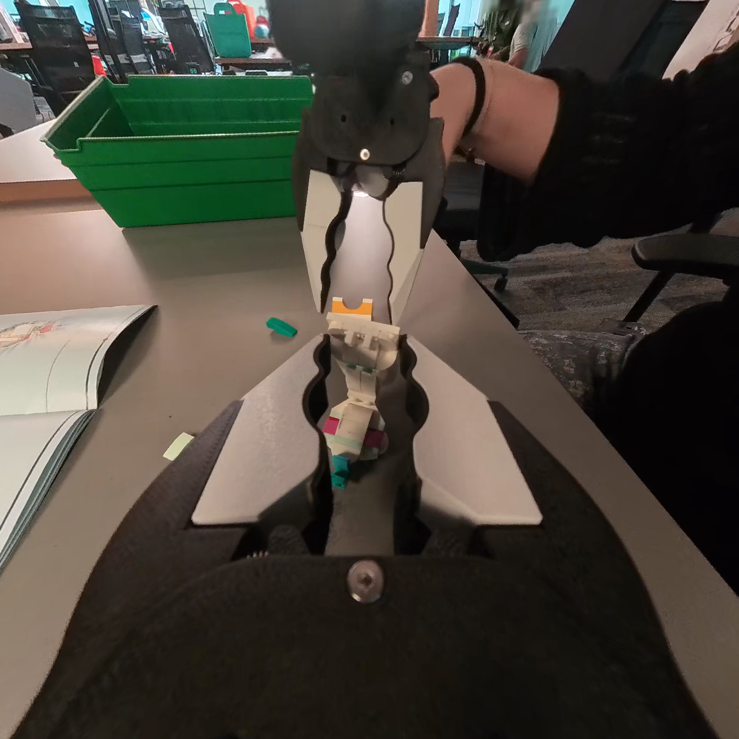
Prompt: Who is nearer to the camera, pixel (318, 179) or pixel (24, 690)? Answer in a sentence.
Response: Depth-wise, of pixel (318, 179) and pixel (24, 690), the nearer is pixel (24, 690).

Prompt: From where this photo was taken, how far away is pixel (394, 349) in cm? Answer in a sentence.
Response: Pixel (394, 349) is at a depth of 13.6 centimetres.

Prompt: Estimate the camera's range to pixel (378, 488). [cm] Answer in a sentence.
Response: Seen from the camera, pixel (378, 488) lies at a depth of 17.5 centimetres.

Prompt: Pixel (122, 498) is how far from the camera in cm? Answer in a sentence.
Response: From where the picture was taken, pixel (122, 498) is about 17.0 centimetres away.

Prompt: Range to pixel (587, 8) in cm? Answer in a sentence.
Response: The z-distance from the camera to pixel (587, 8) is 83.4 centimetres.

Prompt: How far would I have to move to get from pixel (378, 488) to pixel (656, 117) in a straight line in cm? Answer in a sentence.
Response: Pixel (378, 488) and pixel (656, 117) sit about 33.7 centimetres from each other.

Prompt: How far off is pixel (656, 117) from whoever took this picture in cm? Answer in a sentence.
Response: In this image, the depth of pixel (656, 117) is roughly 23.3 centimetres.

